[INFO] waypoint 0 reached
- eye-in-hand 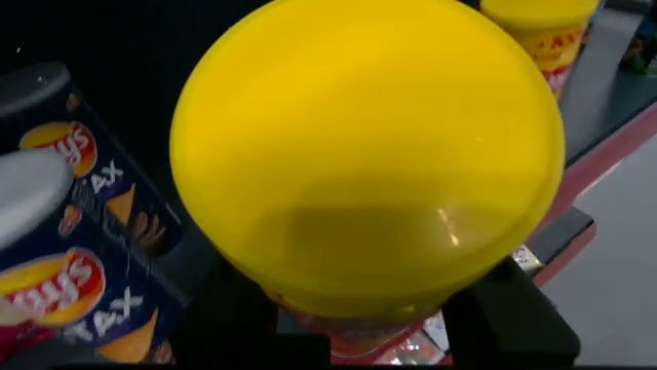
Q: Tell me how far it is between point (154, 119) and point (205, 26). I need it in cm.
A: 12.8
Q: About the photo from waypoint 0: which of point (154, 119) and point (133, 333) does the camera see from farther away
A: point (154, 119)
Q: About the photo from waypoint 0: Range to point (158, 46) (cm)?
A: 36.5
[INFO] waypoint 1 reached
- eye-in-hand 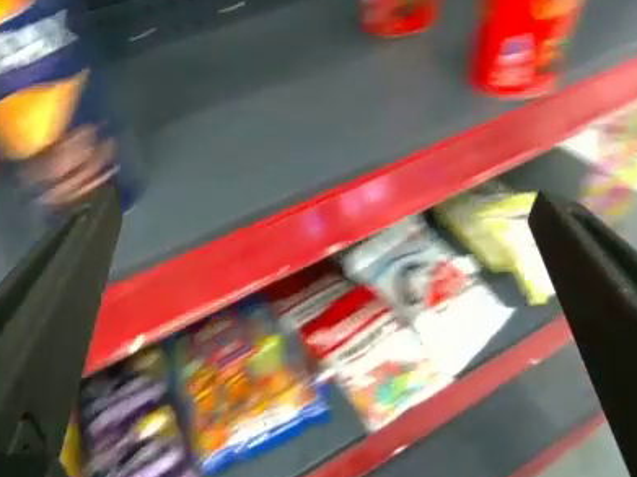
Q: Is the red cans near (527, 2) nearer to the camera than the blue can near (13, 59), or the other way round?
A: blue can
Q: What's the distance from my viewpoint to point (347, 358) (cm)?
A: 69.4
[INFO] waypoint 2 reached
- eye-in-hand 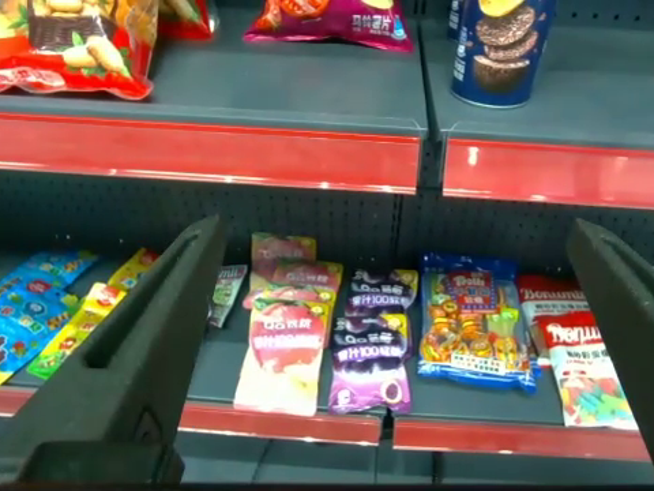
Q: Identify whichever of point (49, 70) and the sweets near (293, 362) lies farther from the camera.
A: sweets near (293, 362)
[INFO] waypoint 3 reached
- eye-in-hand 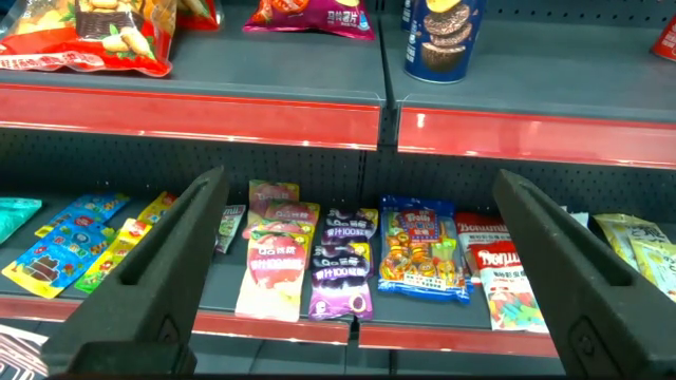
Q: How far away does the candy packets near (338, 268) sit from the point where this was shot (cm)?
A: 64.7
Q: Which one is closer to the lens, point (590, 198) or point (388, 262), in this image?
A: point (388, 262)
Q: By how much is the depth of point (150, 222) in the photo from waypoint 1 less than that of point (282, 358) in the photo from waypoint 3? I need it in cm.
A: 58.4
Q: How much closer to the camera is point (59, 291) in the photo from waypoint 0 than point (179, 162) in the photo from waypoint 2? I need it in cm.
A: 16.6
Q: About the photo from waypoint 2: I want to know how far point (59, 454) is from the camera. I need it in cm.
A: 6.6
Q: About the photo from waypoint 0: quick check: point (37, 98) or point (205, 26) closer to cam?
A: point (37, 98)
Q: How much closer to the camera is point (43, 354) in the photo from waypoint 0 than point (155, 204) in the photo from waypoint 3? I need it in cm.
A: 44.4
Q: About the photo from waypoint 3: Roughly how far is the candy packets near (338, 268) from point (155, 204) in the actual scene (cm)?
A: 44.4
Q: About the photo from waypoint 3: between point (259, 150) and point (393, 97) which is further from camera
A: point (259, 150)
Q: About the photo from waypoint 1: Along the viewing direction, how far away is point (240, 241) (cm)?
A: 31.8
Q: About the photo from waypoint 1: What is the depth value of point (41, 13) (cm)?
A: 24.3
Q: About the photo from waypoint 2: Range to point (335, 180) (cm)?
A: 31.3
